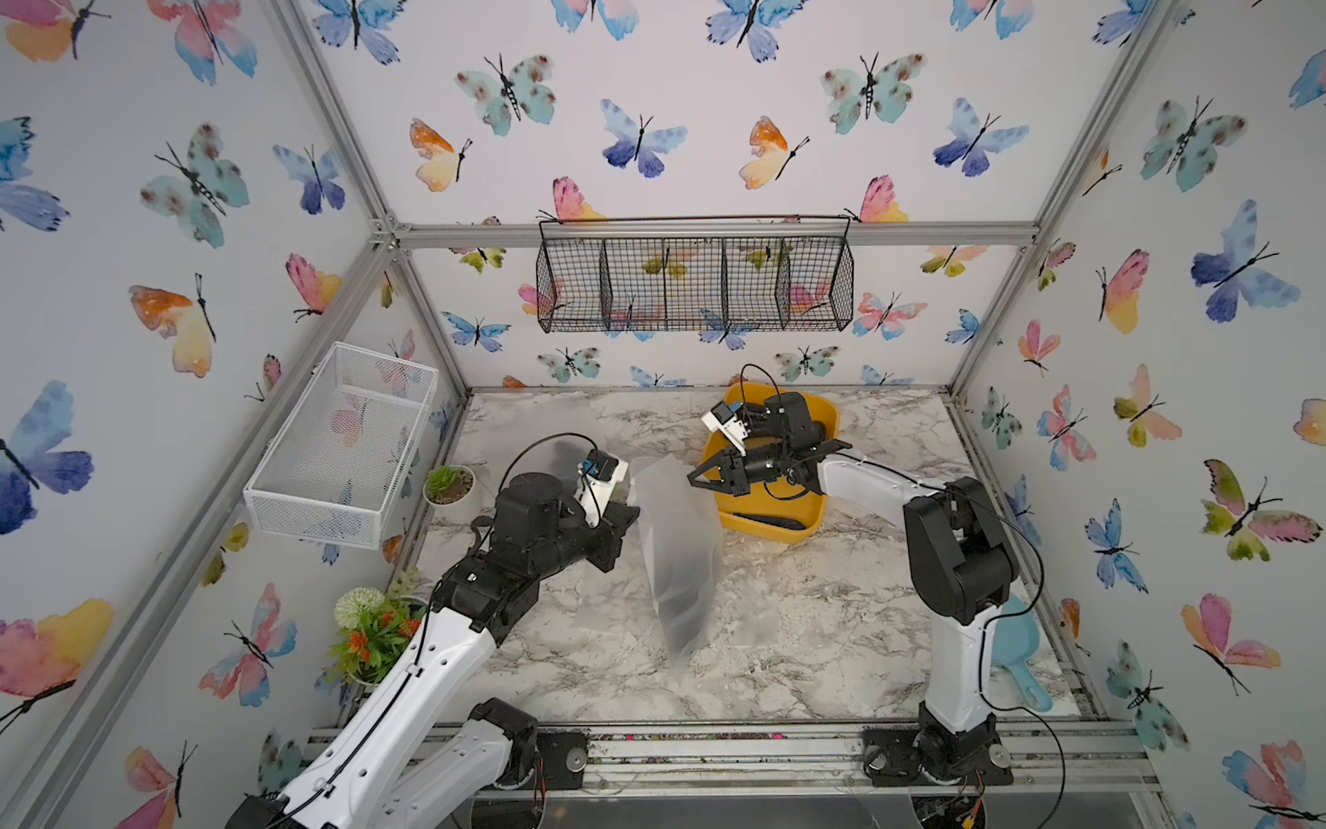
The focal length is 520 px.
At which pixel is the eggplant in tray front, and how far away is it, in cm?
(793, 525), 96.1 cm
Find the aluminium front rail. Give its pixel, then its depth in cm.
(807, 761), 76.4 cm
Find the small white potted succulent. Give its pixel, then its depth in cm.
(446, 490), 94.7 cm
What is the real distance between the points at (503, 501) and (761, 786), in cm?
56.1
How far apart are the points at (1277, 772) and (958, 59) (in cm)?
98.2
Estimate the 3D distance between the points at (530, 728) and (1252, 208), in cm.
108.4
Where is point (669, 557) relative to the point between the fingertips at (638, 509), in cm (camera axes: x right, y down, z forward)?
4.3, 7.9, 4.3
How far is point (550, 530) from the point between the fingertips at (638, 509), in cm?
18.5
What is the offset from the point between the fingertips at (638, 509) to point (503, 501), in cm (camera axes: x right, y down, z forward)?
-12.1, -3.5, -20.3
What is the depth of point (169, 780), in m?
0.565
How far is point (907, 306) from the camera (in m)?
1.112
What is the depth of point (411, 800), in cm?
50.3
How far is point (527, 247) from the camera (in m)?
0.941
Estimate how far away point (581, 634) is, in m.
0.875
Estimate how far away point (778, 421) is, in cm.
79.7
